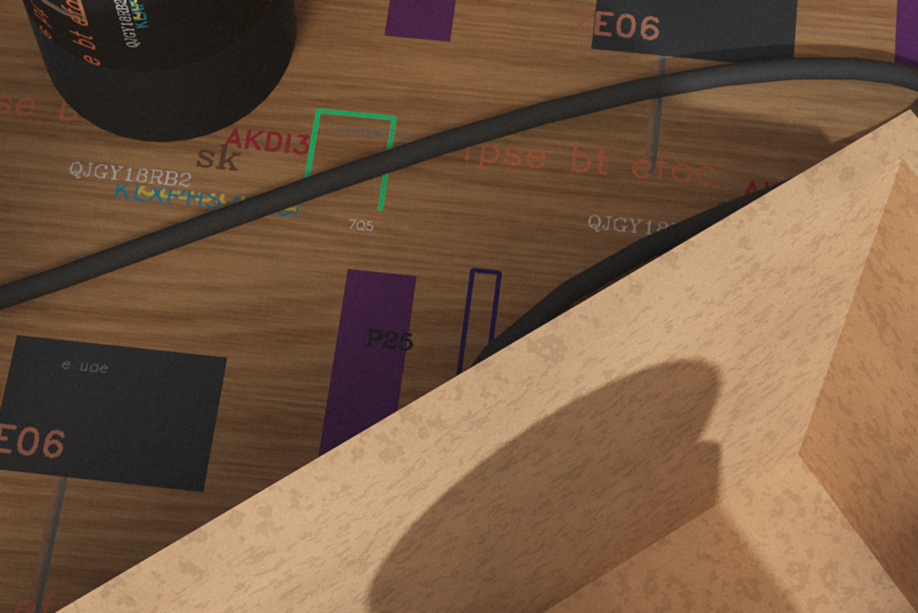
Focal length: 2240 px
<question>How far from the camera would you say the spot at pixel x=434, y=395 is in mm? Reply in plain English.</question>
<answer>The spot at pixel x=434, y=395 is at a depth of 431 mm.</answer>
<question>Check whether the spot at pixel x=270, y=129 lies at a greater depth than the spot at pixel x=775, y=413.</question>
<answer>Yes.</answer>
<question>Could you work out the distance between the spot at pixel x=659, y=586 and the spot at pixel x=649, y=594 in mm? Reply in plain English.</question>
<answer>The distance separating the spot at pixel x=659, y=586 and the spot at pixel x=649, y=594 is roughly 3 mm.</answer>
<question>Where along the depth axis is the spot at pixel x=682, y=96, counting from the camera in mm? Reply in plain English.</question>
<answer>The camera is separated from the spot at pixel x=682, y=96 by 653 mm.</answer>
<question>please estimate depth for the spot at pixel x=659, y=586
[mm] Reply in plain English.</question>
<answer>The spot at pixel x=659, y=586 is at a depth of 588 mm.</answer>
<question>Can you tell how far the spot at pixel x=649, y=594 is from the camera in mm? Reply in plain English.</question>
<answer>The distance between the lens and the spot at pixel x=649, y=594 is 587 mm.</answer>
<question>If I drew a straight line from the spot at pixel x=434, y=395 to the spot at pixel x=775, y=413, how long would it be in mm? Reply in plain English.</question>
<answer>Straight-line distance, the spot at pixel x=434, y=395 to the spot at pixel x=775, y=413: 151 mm.</answer>
